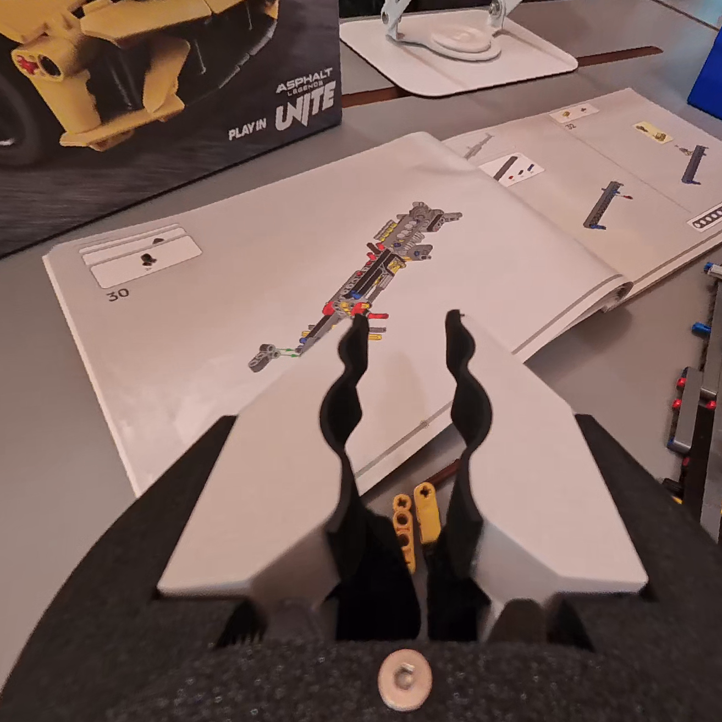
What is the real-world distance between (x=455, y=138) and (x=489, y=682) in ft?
1.241

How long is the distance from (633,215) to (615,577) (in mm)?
324

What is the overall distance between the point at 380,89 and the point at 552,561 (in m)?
0.438

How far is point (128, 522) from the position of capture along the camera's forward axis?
7.6cm

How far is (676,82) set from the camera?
457mm

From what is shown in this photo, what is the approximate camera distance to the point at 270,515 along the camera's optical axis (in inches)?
2.94

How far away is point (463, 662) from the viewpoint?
0.049 m

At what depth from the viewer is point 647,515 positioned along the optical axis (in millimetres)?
67

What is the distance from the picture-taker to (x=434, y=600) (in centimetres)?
16.0

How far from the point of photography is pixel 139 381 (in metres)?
0.217

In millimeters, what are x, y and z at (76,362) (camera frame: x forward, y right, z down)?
(225, -130, 1)

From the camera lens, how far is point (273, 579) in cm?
6.5

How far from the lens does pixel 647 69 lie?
47.3 centimetres

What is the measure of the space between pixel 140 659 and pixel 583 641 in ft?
0.187

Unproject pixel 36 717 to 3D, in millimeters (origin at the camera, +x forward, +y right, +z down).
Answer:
(54, -36, 40)

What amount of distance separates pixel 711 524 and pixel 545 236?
0.570ft

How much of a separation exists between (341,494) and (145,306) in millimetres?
203

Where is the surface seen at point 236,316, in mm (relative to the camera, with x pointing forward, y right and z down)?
(240, -62, -23)
